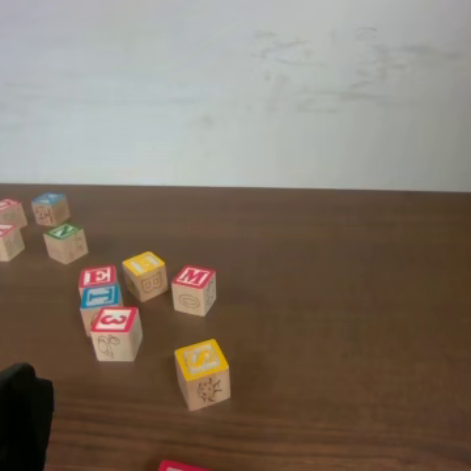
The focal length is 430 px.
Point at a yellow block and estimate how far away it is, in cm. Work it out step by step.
Location: (200, 359)
Edges: (181, 366), (221, 353)
Span in the image = √((221 − 181)² + (366 − 353)²) = 42 px
Real span ≈ 2.9 cm
Depth = focal length × real span ÷ span in the image = 430 × 2.9 ÷ 42 = 29.7 cm
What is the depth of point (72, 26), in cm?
53.6
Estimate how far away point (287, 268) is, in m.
0.448
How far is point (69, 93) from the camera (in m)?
0.577
